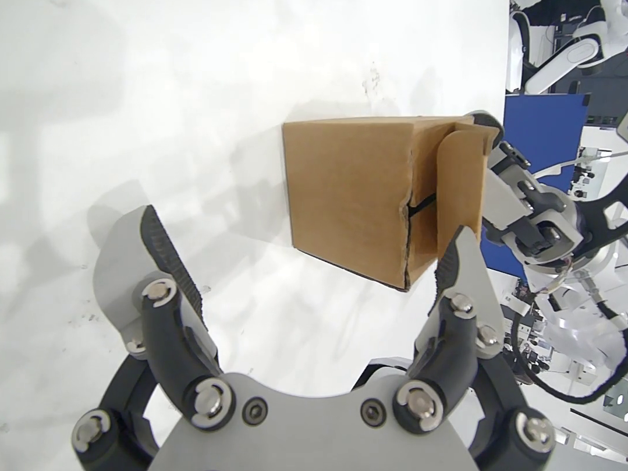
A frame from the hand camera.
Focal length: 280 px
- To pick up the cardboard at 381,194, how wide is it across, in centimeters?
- 10 centimeters.
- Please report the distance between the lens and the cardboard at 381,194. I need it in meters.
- 0.13 meters.
